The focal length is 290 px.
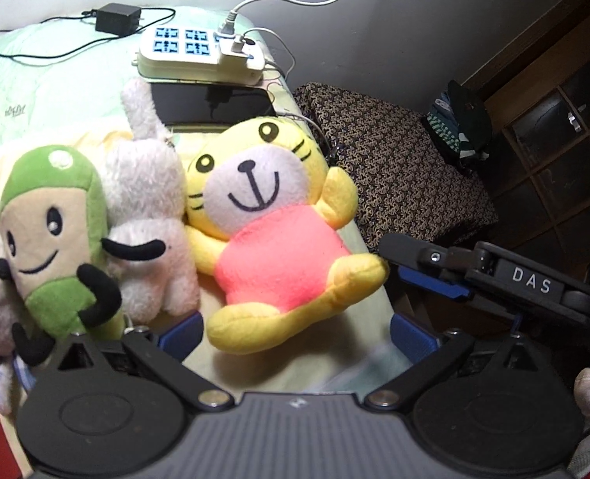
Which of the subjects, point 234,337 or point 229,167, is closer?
point 234,337

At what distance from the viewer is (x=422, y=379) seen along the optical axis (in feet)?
0.21

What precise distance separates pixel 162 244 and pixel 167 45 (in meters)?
0.28

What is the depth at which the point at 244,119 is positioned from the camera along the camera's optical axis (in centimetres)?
30.9

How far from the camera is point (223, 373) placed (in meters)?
0.20

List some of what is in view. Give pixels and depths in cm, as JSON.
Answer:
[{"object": "yellow tiger plush", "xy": [268, 241], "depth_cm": 19.3}]

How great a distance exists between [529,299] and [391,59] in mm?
835

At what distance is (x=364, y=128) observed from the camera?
26.61 inches

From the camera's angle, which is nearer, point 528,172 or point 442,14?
point 442,14

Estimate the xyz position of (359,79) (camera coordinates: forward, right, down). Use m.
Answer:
(0.742, 0.185, -0.469)

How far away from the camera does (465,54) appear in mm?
727

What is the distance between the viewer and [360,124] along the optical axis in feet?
2.21

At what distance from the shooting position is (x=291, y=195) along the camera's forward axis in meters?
0.20

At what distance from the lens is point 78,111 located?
0.22 m

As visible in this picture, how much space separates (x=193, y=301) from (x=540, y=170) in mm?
1282

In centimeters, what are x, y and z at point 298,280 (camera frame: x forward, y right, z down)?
(18.8, 0.3, 2.7)

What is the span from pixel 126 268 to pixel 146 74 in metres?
0.26

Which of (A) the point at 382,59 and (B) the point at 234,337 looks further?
(A) the point at 382,59
